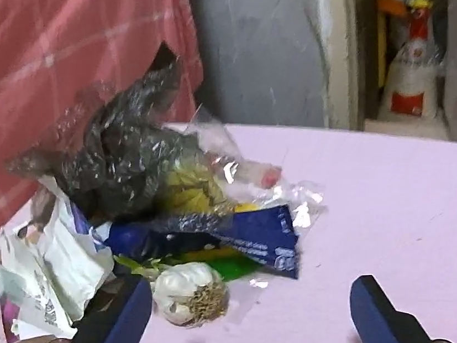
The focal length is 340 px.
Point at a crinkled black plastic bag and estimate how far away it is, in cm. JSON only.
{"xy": [123, 159], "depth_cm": 16.7}
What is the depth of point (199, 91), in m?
0.663
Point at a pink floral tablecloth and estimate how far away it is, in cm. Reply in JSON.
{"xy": [388, 236], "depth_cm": 19.2}
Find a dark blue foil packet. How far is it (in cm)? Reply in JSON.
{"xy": [206, 242], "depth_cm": 18.1}
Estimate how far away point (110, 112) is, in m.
0.201
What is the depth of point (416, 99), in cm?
127.0
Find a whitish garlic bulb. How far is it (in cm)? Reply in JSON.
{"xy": [189, 291], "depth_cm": 15.9}
